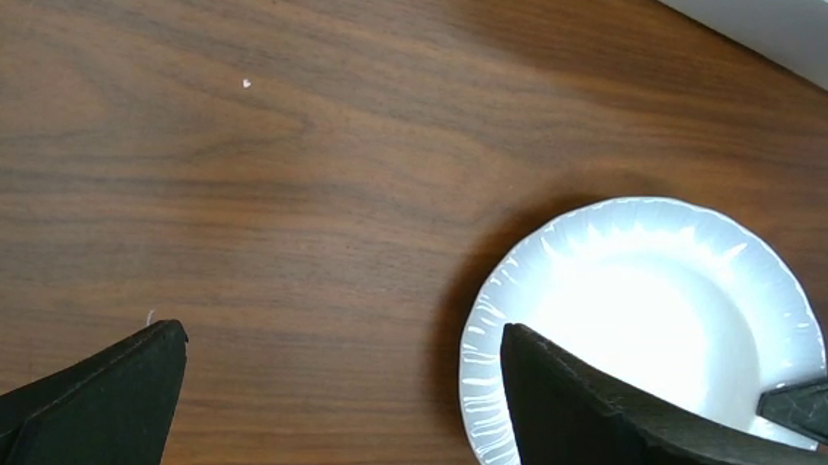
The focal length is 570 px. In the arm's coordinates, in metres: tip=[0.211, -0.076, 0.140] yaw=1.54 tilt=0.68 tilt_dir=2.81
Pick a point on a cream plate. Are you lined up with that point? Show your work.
Cream plate: pixel (672, 299)
Spot straight below the gripper: (288, 241)
Offset right in the image ≈ 0.207 m
Offset up in the image ≈ -0.036 m
Image right, in the arm's axes = (cos(yaw), sin(yaw)) = (cos(1.54), sin(1.54)) = (0.031, 1.000)
Image up, in the arm's axes = (-sin(yaw), cos(yaw)) = (-1.000, 0.031)
Move = offset right × image right + offset up × image up = 0.207 × (0.031, 1.000) + (-0.036) × (-1.000, 0.031) = (0.042, 0.206) m
New position = tip + move = (0.211, -0.076) + (0.042, 0.206) = (0.253, 0.130) m
Distance to move = √(0.042² + 0.206²) = 0.210 m
Lined up (within 0.02 m)? 0.210 ≥ 0.02, so no
